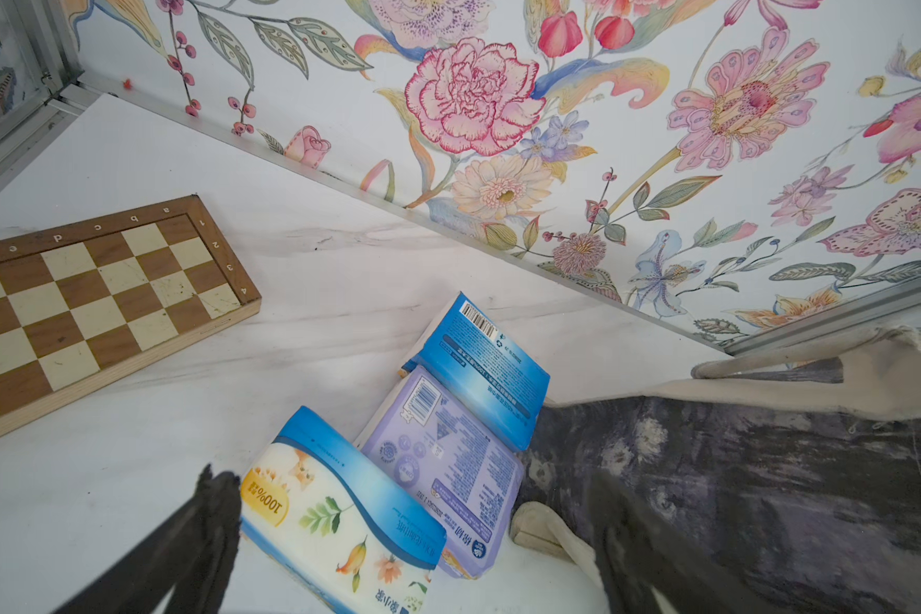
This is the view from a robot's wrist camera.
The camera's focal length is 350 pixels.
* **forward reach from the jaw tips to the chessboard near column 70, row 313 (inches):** 6.2
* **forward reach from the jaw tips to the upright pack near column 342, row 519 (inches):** 2.8
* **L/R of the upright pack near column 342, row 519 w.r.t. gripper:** left
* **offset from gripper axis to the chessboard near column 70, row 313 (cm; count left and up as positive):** (24.9, -3.9)
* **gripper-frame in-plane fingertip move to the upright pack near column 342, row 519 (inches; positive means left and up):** (1.8, -5.0)
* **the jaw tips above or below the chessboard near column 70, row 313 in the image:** below
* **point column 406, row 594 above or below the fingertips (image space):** below
